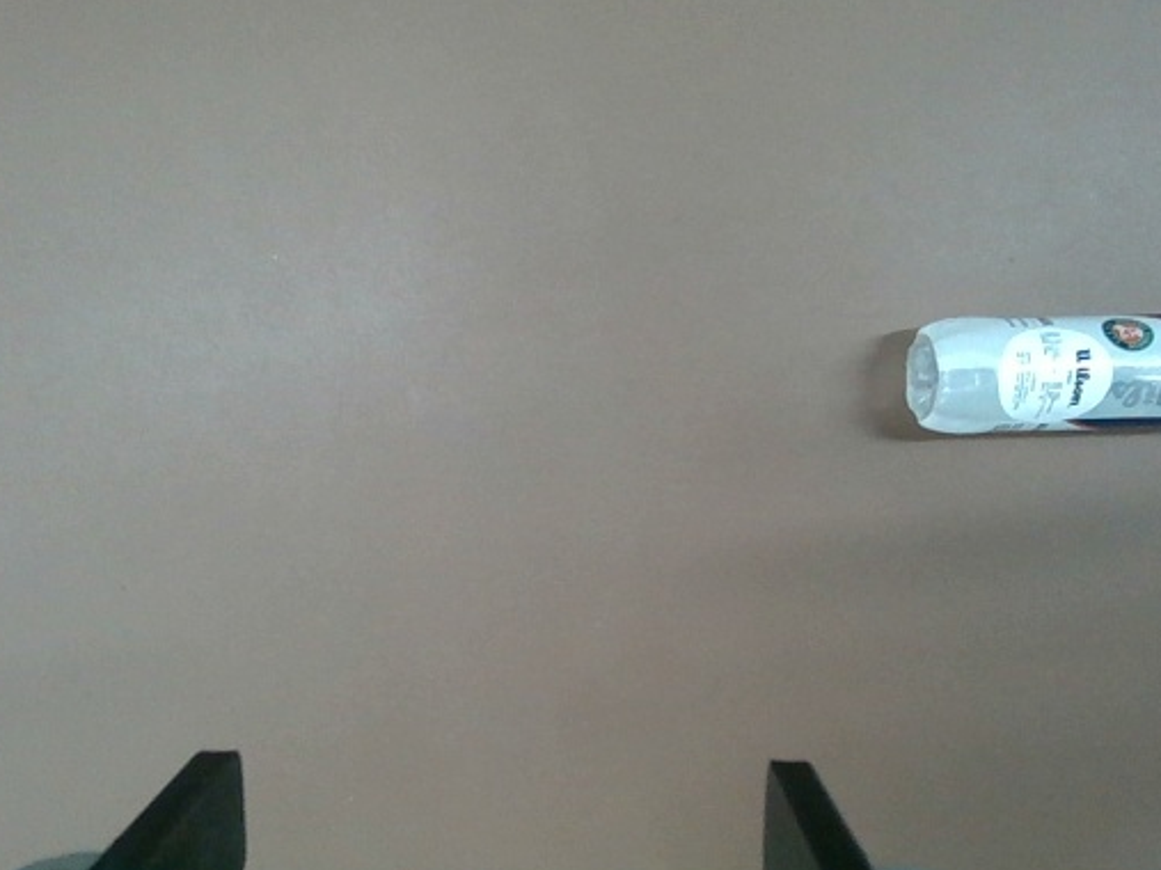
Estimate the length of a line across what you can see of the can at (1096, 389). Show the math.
Real size: about 7.1 cm
Edges: (1095, 317), (1098, 429)
Size in pixels = sqrt((1098 - 1095)^2 + (429 - 317)^2) = 112 px
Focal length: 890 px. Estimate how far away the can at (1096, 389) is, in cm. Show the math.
Depth = focal length * real size / size in pixels = 890 * 7.1 / 112 = 56.4 cm
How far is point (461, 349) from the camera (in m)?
0.630
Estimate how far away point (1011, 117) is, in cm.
59.6
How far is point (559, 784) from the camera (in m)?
0.669
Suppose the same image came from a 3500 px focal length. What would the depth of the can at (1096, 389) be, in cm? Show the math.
Depth = focal length * real size / size in pixels = 3500 * 7.1 / 112 = 221.9 cm
